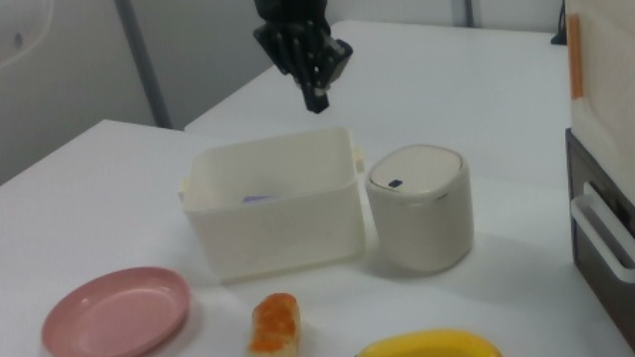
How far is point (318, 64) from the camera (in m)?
0.946
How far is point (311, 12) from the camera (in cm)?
88.5
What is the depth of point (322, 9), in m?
0.896
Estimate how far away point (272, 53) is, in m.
0.965
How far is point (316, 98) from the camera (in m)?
0.974
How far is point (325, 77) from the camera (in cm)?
93.1
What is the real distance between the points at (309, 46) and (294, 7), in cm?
5.3
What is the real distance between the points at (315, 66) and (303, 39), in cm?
3.8
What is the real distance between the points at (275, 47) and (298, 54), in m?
0.050
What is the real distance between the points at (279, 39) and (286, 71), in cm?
5.1
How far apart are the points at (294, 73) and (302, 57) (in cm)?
4.1
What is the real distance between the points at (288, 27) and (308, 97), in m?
0.090
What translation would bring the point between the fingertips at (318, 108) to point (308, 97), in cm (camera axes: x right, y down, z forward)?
-0.9, -1.1, -1.5
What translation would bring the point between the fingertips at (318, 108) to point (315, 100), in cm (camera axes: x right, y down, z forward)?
0.0, -0.7, -2.3
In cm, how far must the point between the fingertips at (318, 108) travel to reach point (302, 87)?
3.5
